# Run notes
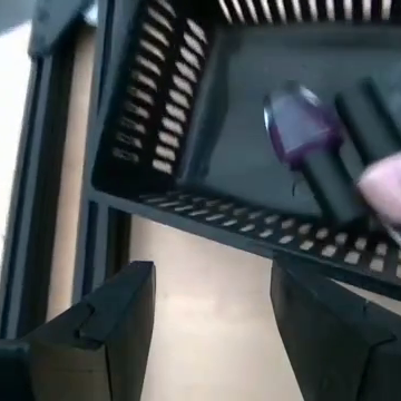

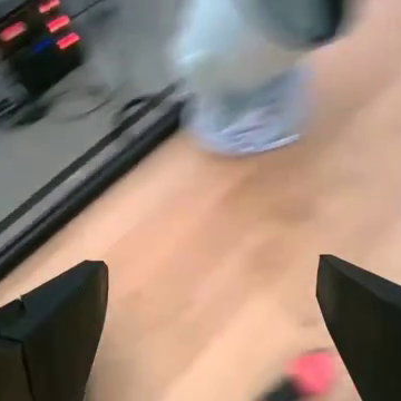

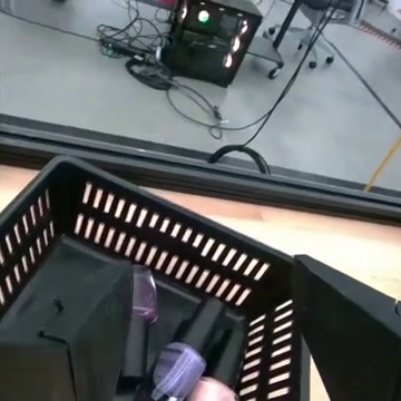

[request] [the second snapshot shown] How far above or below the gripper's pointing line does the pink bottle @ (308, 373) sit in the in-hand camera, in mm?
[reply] Estimate: 131 millimeters down.
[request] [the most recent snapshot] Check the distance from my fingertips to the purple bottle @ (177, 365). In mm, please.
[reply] Around 89 millimeters, I'd say.
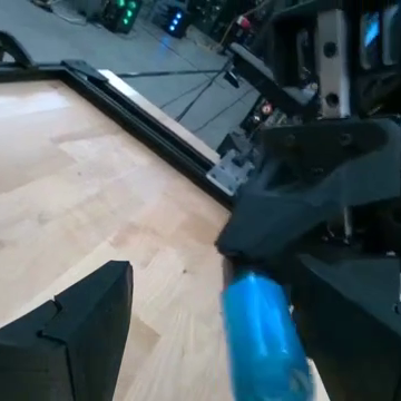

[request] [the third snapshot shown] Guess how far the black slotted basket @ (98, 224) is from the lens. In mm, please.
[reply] Approximately 220 millimeters.
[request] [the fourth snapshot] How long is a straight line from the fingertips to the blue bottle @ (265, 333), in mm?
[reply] I estimate 34 millimeters.
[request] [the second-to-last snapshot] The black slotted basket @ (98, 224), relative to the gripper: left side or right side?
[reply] My answer: left.
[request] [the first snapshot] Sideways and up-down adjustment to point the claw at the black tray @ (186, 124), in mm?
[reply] That's 6 millimeters to the left and 30 millimeters up.
